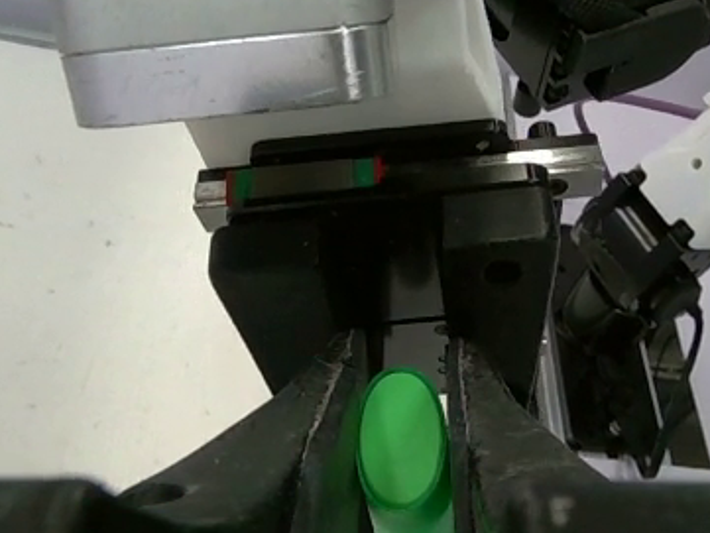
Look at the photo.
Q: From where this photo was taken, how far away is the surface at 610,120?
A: 28.6 inches
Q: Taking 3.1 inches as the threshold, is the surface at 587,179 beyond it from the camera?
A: yep
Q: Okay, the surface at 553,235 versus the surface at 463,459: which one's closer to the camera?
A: the surface at 463,459
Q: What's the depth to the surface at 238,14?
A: 3.6 inches
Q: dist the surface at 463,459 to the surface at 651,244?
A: 15.6 inches
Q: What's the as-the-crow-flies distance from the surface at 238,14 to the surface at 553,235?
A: 2.6 inches
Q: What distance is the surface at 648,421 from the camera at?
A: 20.2 inches
